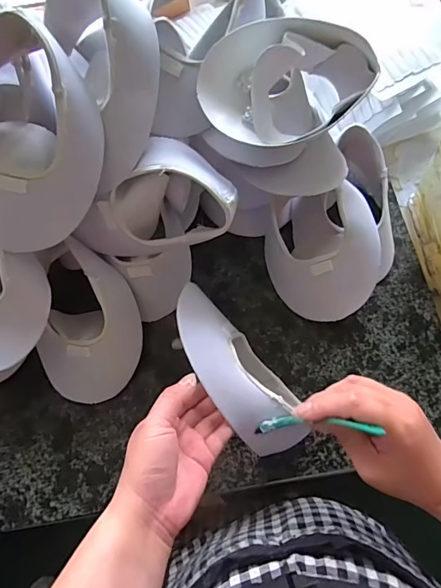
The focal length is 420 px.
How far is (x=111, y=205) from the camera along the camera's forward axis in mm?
417

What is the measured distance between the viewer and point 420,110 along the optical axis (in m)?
0.54

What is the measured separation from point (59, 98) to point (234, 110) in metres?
0.15

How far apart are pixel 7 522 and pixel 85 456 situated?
0.327ft

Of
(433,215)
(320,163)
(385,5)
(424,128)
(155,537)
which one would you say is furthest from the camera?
(385,5)

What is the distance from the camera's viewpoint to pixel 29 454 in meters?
0.46

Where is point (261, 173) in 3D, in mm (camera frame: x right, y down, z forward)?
(40, -118, 415)

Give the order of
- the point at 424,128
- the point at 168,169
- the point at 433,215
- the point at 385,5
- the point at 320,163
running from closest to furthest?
the point at 168,169 → the point at 320,163 → the point at 433,215 → the point at 424,128 → the point at 385,5

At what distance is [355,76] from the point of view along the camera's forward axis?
1.428ft

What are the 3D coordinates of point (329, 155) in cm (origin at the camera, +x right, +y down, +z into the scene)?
(11.7, -14.8, 45.5)

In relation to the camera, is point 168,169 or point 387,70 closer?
point 168,169

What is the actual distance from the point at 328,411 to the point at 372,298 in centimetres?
22.7

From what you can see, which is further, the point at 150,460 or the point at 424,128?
the point at 424,128

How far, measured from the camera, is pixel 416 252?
0.53m

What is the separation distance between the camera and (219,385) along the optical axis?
393 millimetres

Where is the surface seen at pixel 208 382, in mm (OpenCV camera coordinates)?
(-11, 82, 390)

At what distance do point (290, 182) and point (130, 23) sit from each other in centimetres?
19.8

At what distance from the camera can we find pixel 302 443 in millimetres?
457

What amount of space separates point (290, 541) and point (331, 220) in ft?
1.12

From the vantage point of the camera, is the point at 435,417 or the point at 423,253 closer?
the point at 435,417

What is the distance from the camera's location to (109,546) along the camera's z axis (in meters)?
0.29

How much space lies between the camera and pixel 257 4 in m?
0.39

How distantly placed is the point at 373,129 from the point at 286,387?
1.144 ft
